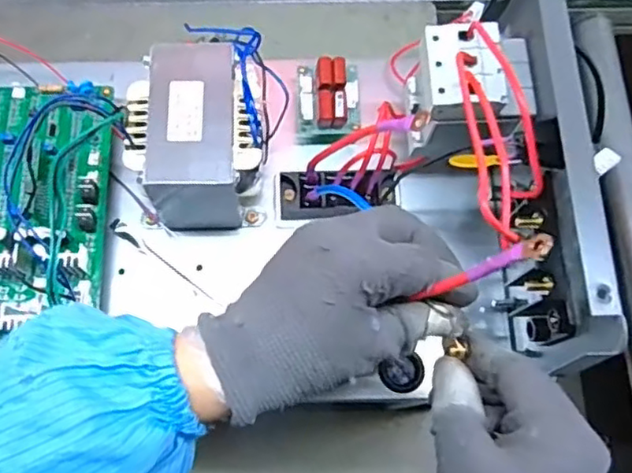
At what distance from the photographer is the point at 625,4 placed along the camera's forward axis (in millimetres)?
827

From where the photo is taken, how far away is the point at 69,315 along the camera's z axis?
29.3 centimetres

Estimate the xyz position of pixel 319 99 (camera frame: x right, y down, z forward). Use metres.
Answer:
(0.001, -0.097, 0.440)

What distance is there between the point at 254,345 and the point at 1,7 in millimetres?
688

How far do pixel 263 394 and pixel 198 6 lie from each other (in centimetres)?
63.0

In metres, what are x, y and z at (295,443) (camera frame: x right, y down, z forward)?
(-0.025, 0.225, 0.677)

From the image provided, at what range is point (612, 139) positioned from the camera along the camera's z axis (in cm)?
77.3

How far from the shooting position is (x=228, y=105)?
15.24 inches

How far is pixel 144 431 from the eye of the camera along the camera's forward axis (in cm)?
26.0

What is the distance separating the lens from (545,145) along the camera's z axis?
342 mm

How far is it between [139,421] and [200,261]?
187mm

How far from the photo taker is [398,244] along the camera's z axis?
304 mm

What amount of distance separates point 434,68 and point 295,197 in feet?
0.420

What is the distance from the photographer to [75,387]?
259 mm

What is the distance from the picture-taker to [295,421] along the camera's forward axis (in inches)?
26.60

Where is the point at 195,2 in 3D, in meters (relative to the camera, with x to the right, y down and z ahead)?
(-0.155, -0.296, 0.779)

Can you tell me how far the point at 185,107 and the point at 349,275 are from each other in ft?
0.553
